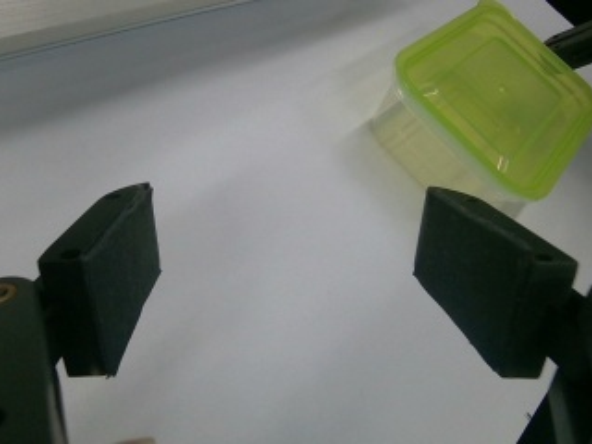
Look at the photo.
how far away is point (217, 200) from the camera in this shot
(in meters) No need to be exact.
0.20
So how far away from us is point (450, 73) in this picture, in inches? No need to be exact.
10
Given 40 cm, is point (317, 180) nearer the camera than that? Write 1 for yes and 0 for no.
1
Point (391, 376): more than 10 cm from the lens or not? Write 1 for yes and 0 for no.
1
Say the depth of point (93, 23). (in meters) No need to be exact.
0.21
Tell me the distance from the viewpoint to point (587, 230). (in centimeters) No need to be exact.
31
